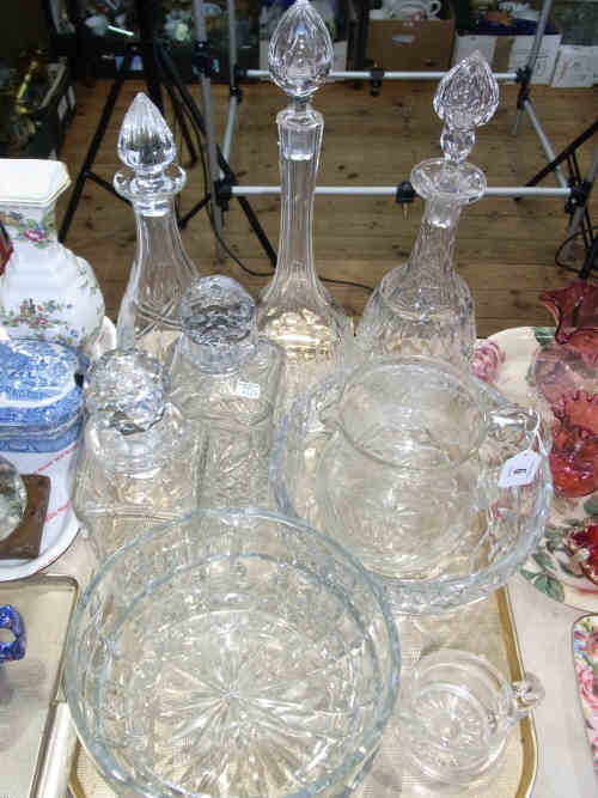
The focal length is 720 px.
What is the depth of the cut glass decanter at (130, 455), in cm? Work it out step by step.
Opposite edges: (124, 349), (102, 560)
True span ≈ 17.4 cm
Span in the image = √((124 − 102)² + (560 − 349)²) = 212 px
Depth = focal length × true span ÷ span in the image = 720 × 17.4 ÷ 212 = 59.1 cm
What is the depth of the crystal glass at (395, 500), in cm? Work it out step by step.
Opposite edges: (275, 482), (550, 482)
True span ≈ 24.4 cm
Span in the image = 550 − 275 = 275 px
Depth = focal length × true span ÷ span in the image = 720 × 24.4 ÷ 275 = 63.9 cm
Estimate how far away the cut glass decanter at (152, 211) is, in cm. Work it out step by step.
Opposite edges: (149, 97), (154, 357)
True span ≈ 25.6 cm
Span in the image = √((154 − 149)² + (357 − 97)²) = 260 px
Depth = focal length × true span ÷ span in the image = 720 × 25.6 ÷ 260 = 70.9 cm
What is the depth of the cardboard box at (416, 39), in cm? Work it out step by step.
Opposite edges: (367, 34), (455, 34)
True span ≈ 26.4 cm
Span in the image = 455 − 367 = 88 px
Depth = focal length × true span ÷ span in the image = 720 × 26.4 ÷ 88 = 216.0 cm
